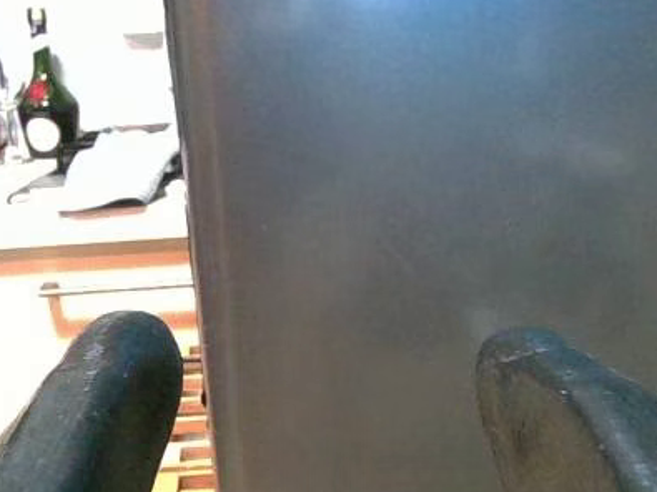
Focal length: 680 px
Query: Estimate, in the real 3D scene, the distance from pixel x=300, y=298 to the dark bottle at x=37, y=93. Answer in mm.
Result: 936 millimeters
Query: Estimate, in the real 3D scene, the distance from pixel x=246, y=19 to pixel x=418, y=67. Answer in mm.
Result: 58 millimeters
Query: Estimate, in the real 3D scene, the distance from pixel x=433, y=203 to pixel x=17, y=105. Answer in mm.
Result: 980 millimeters
Query: Estimate, in the real 3D scene, the distance from pixel x=434, y=168 to pixel x=128, y=484. Answer in mm.
Result: 182 millimeters
